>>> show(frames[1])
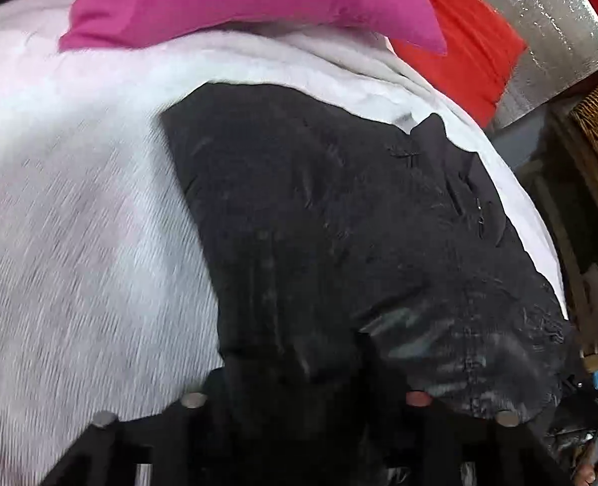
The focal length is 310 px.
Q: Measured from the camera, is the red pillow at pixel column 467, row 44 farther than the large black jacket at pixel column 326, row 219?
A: yes
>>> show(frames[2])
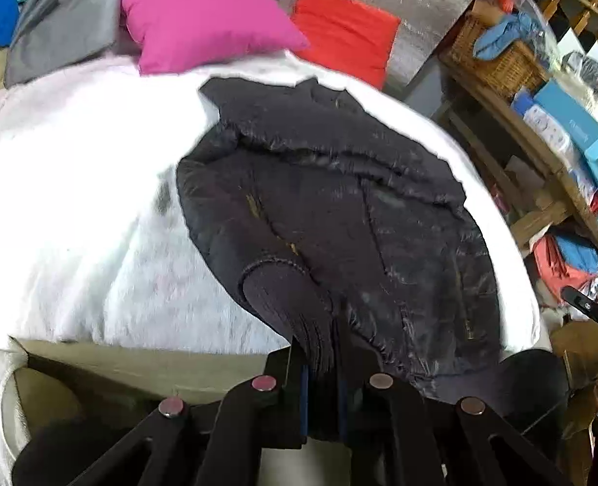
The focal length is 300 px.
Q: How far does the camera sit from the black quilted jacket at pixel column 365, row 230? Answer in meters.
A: 0.361
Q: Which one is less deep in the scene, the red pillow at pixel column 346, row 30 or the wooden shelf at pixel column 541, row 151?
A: wooden shelf
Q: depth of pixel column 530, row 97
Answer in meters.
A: 0.653
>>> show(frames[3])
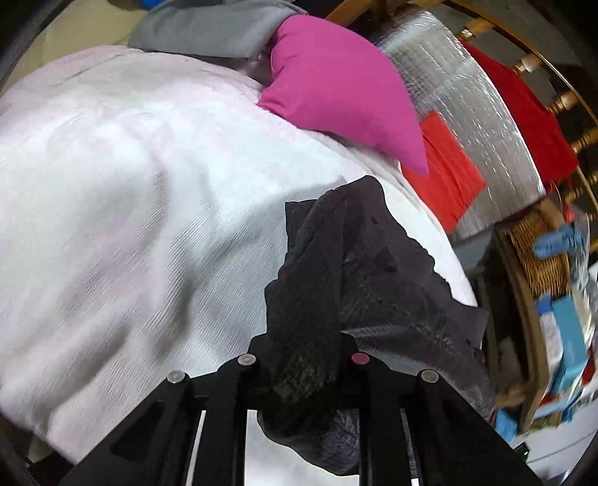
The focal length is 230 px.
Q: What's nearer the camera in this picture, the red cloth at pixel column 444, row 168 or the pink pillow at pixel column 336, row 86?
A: pink pillow
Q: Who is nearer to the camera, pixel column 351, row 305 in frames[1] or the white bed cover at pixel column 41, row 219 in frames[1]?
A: white bed cover at pixel column 41, row 219 in frames[1]
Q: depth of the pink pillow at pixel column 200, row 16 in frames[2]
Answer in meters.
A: 0.415
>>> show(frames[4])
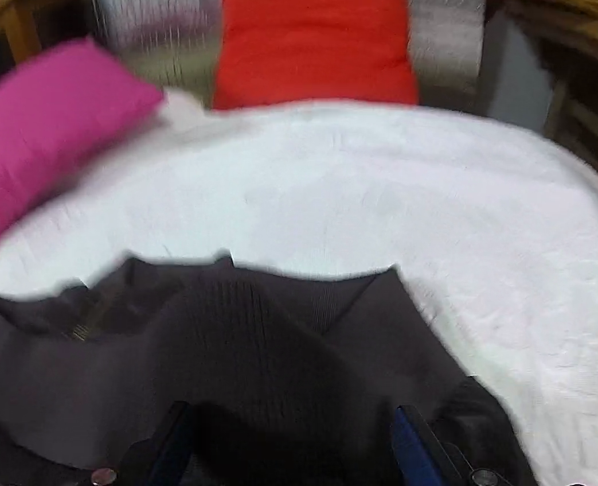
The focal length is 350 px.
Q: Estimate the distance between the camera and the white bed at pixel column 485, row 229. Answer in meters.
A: 0.288
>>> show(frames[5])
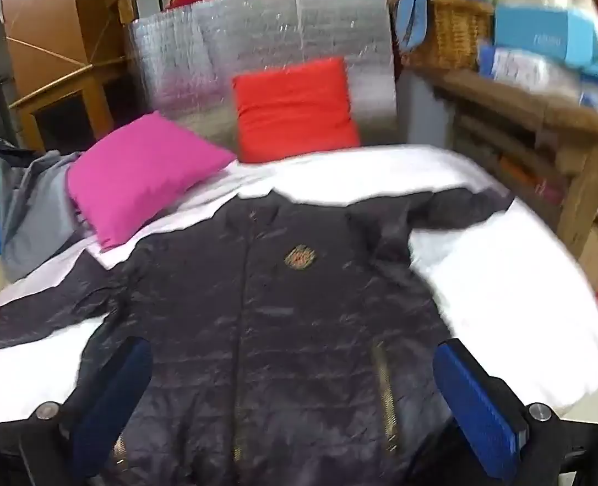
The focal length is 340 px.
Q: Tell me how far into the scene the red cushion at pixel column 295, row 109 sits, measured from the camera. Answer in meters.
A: 1.062
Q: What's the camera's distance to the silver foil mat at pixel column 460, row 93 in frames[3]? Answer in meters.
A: 0.570
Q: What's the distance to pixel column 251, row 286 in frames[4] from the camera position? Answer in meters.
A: 0.142
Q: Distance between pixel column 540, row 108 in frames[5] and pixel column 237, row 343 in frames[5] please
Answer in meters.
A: 0.631
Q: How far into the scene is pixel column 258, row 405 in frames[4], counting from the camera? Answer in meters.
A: 0.111
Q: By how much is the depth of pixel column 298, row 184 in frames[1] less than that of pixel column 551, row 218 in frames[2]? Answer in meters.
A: 0.547
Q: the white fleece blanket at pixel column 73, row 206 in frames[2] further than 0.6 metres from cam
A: no
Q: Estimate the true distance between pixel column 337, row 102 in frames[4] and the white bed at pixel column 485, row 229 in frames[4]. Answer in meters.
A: 0.355
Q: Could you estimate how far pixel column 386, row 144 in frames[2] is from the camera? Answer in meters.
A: 0.466
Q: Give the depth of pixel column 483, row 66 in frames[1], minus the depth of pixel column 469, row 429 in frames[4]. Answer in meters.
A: 0.411
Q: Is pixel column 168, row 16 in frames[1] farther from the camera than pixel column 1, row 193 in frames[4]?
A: no
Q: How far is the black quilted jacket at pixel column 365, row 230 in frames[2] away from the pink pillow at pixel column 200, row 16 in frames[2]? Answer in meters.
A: 0.492
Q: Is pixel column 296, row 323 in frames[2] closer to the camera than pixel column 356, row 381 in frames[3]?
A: no
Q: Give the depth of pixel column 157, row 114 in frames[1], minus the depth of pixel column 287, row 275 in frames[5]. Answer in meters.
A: -0.367
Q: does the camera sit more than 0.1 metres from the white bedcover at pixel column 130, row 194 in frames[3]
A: yes
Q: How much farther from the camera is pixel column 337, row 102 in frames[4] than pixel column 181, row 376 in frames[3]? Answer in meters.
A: 0.483
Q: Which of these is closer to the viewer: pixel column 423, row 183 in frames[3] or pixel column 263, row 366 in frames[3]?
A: pixel column 263, row 366 in frames[3]
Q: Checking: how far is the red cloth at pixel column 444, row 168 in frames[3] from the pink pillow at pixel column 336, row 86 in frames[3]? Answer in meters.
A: 0.639
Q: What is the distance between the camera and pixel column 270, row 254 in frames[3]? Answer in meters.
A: 0.185
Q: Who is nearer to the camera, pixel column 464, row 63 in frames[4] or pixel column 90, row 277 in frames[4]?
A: pixel column 90, row 277 in frames[4]
